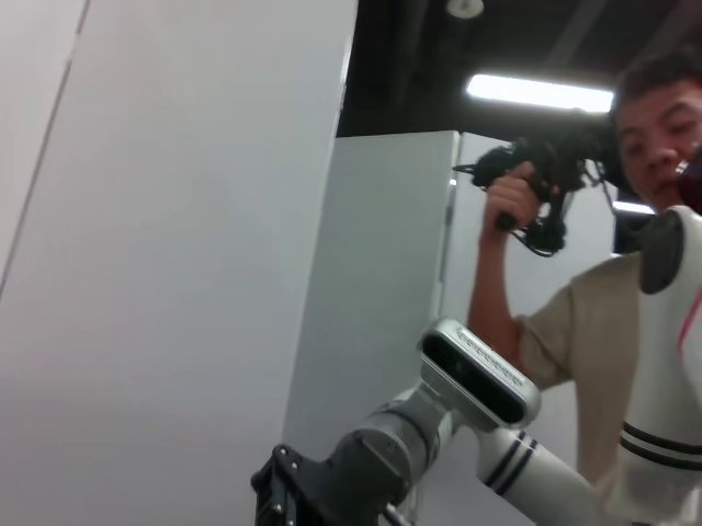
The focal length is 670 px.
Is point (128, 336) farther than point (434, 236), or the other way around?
point (434, 236)

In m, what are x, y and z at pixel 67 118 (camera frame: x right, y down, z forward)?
(-0.397, -0.213, 0.970)

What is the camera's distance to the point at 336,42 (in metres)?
1.031

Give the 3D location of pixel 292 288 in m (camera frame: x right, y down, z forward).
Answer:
(-0.074, 0.032, 0.957)

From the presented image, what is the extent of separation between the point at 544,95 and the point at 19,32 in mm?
3954

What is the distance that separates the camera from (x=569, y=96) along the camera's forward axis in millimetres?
4327

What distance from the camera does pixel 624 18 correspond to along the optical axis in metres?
3.998

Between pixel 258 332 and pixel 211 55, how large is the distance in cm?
42.6

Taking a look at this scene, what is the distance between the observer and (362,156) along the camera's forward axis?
170.5cm

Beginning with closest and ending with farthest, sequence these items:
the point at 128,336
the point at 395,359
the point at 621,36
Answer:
the point at 128,336
the point at 395,359
the point at 621,36

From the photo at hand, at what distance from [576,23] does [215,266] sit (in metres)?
3.917

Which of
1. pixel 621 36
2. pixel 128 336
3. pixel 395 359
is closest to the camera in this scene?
pixel 128 336

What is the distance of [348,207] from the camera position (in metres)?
1.690

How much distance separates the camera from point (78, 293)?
922 mm

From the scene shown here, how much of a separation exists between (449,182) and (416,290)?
0.274m

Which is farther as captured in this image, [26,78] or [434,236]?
[434,236]

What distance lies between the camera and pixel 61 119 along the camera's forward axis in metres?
0.969

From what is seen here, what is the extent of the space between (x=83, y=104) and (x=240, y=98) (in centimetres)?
22.5

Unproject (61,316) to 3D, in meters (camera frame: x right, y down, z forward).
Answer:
(-0.381, 0.067, 0.911)

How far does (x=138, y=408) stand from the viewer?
0.900m

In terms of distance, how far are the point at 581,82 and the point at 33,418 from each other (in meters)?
4.849

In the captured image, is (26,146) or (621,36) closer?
(26,146)

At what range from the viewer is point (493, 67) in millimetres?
5000
